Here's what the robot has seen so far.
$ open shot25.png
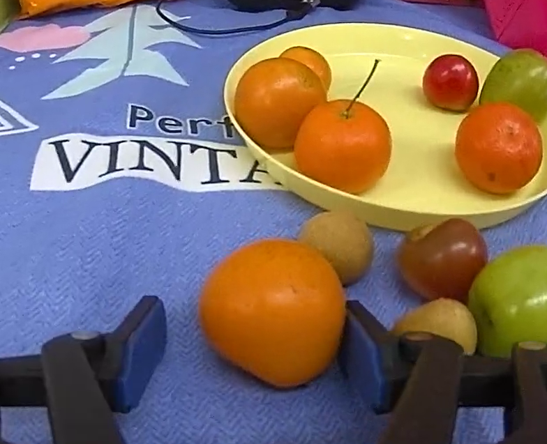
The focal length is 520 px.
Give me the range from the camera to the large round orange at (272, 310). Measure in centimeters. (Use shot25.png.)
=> 12.7 centimetres
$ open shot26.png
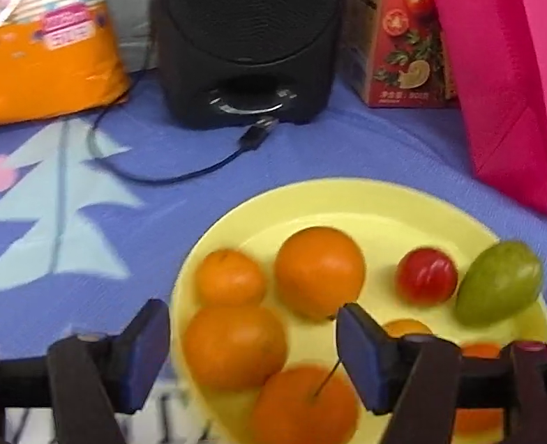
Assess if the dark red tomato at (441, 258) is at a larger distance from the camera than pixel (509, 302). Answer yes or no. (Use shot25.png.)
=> yes
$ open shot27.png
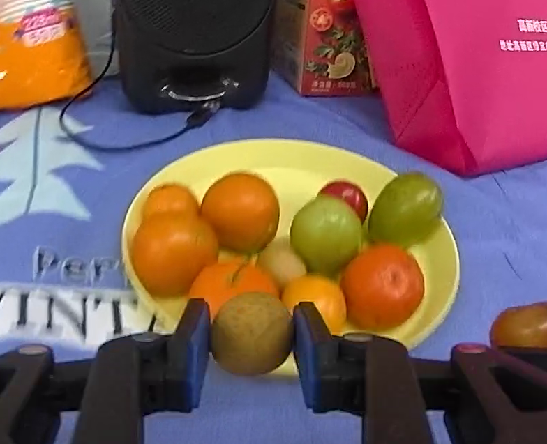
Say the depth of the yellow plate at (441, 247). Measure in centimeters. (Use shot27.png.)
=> 29.1 centimetres
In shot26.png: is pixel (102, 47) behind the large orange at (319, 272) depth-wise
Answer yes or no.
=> yes
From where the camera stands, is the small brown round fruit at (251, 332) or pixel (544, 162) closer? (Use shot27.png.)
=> the small brown round fruit at (251, 332)
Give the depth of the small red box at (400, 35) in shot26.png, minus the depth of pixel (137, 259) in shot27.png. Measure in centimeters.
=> 11.3 centimetres
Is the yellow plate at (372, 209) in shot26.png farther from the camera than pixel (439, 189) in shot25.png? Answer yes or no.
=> yes
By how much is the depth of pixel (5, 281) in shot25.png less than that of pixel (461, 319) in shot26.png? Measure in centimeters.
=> 8.0 centimetres
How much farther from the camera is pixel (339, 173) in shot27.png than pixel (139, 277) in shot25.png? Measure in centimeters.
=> 17.2 centimetres
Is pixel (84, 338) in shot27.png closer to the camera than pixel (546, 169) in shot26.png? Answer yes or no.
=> yes
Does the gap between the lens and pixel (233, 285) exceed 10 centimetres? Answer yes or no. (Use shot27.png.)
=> yes
